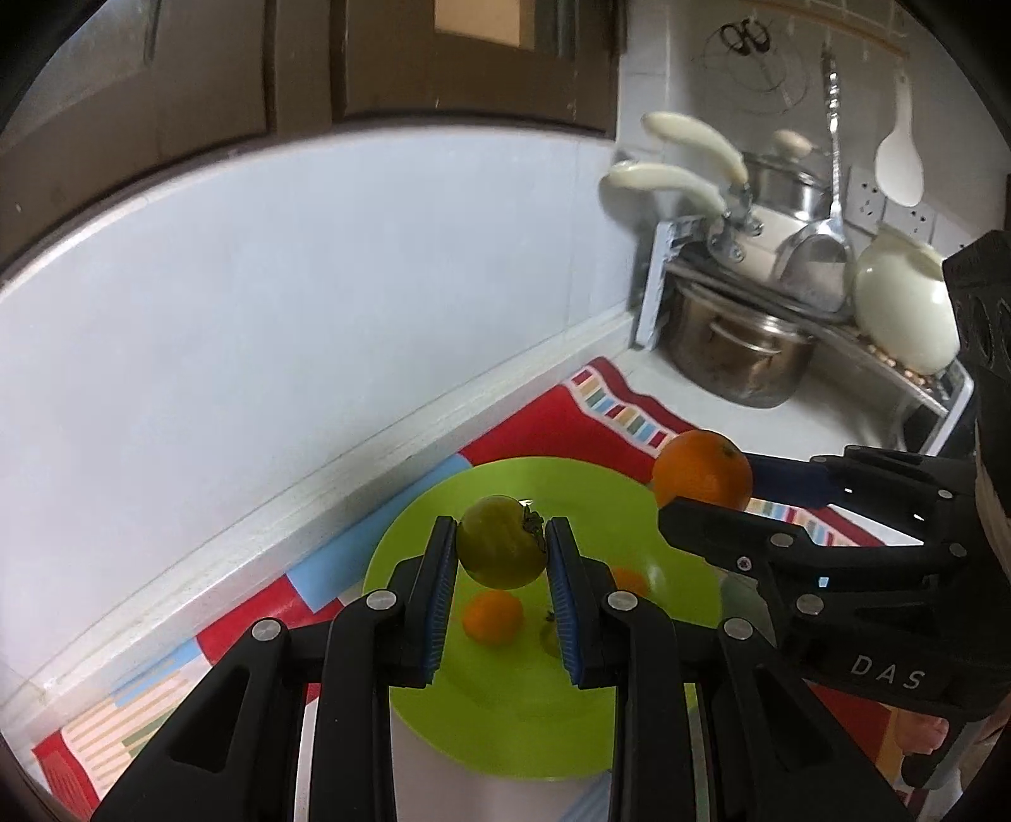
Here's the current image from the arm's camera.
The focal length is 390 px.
Input: To protect a centred gripper from the orange near column 703, row 466, on which side should a bumper pad go, right or left?
Output: Right
Input: Sweeping across the picture rightward, which of the yellow-green fruit near column 500, row 537 or the orange near column 703, row 466 gets touched first?
Output: The yellow-green fruit
